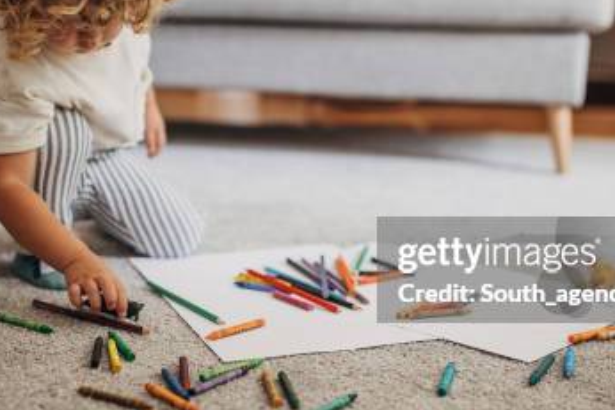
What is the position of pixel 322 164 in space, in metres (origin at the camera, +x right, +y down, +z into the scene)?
(0.03, -0.09, 2.02)

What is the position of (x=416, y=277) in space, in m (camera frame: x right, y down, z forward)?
(0.14, 0.09, 1.20)

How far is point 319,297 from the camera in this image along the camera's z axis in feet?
3.61

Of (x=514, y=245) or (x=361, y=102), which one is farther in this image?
(x=361, y=102)

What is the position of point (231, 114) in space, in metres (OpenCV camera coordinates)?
(-0.23, -0.28, 2.88)

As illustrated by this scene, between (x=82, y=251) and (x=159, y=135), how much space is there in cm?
40

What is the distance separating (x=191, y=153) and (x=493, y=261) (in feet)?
3.23

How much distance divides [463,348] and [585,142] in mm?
1524

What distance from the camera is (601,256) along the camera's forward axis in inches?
51.3

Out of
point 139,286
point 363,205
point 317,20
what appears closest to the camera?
point 139,286

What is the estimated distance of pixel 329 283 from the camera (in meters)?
1.15

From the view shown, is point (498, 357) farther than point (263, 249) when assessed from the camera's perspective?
No

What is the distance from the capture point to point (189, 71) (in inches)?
81.9

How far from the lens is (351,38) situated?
199 centimetres

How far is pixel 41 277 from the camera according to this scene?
1140 millimetres

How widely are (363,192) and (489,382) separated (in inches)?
34.2

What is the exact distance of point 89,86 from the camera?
3.74 ft

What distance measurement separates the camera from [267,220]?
1496 millimetres

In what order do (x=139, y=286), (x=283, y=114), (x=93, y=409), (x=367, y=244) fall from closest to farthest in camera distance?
1. (x=93, y=409)
2. (x=139, y=286)
3. (x=367, y=244)
4. (x=283, y=114)

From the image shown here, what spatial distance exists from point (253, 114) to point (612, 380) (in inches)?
82.3

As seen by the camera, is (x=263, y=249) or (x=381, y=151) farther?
(x=381, y=151)

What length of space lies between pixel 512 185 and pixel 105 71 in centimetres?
93

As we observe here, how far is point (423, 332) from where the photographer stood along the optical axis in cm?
101
